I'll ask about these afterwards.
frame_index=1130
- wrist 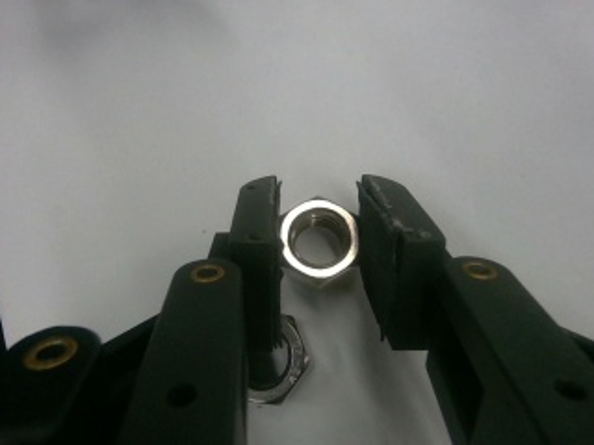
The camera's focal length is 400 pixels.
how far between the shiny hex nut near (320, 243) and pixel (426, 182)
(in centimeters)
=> 3.9 cm.
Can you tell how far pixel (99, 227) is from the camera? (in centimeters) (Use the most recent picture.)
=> 12.7 cm.
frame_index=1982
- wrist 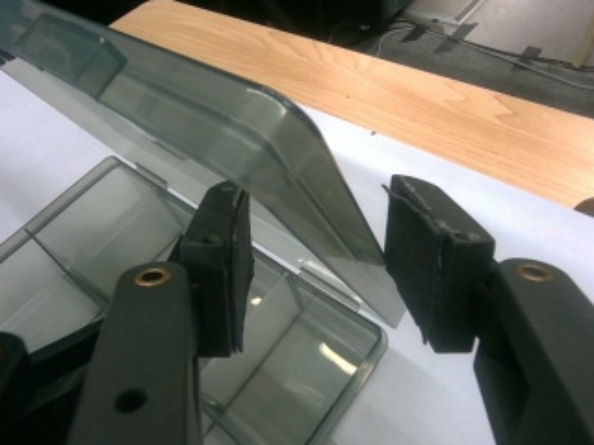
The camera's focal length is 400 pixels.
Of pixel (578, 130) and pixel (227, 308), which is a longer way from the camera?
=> Pixel (578, 130).
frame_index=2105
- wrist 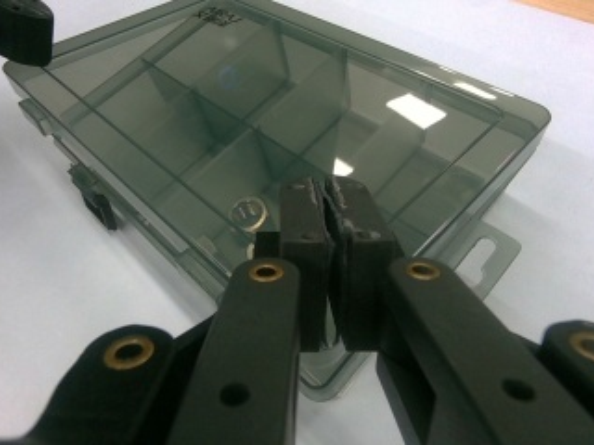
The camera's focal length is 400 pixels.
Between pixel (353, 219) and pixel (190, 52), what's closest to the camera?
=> Pixel (353, 219).
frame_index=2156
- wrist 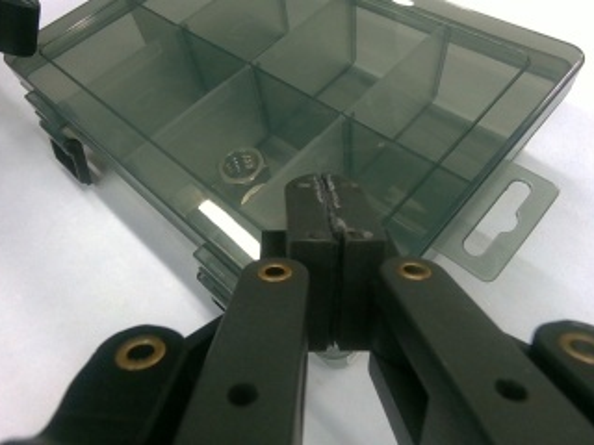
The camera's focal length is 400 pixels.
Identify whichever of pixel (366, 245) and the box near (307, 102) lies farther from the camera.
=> The box near (307, 102).
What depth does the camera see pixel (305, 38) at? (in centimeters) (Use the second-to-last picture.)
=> 21.9 cm.
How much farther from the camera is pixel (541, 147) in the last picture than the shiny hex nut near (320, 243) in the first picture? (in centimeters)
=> 7.5 cm.
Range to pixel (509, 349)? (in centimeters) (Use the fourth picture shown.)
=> 5.5 cm.
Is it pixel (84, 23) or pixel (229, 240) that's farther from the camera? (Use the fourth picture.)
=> Pixel (84, 23).
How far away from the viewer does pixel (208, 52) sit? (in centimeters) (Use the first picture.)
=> 14.4 cm.
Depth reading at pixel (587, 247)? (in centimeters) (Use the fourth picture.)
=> 15.0 cm.
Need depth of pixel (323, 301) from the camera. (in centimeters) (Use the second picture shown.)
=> 17.3 cm.
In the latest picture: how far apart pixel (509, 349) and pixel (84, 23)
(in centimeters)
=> 22.7 cm.
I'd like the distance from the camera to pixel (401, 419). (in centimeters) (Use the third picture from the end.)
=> 17.5 cm.
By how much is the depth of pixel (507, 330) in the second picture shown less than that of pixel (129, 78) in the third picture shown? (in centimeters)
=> 15.7 cm.
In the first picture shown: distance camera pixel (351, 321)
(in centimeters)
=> 10.7 cm.
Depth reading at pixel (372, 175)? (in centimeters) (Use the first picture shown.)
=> 11.8 cm.
